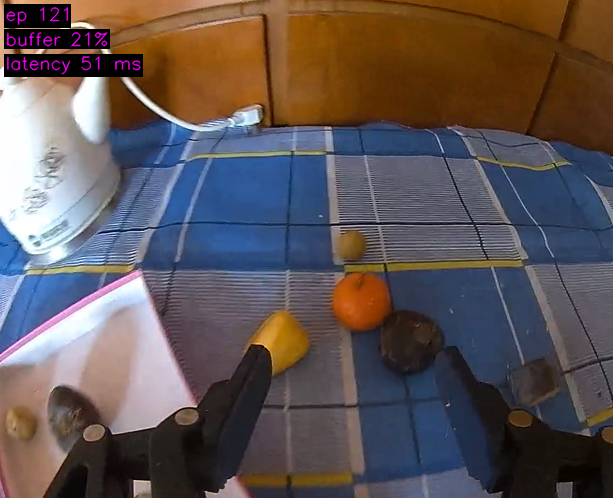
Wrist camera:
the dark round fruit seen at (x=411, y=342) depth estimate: 19.6 centimetres.
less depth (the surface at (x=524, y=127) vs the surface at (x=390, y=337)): The surface at (x=390, y=337).
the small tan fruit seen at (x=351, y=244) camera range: 25.6 centimetres.
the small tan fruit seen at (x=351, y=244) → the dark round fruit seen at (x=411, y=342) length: 9.1 centimetres.
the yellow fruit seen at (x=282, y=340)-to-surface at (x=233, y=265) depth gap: 6.8 centimetres.
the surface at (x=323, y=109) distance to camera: 41.0 centimetres.
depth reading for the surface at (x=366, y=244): 27.6 centimetres.
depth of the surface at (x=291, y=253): 27.0 centimetres.
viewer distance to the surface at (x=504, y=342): 21.1 centimetres.
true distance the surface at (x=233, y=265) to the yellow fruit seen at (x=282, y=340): 9.0 centimetres.
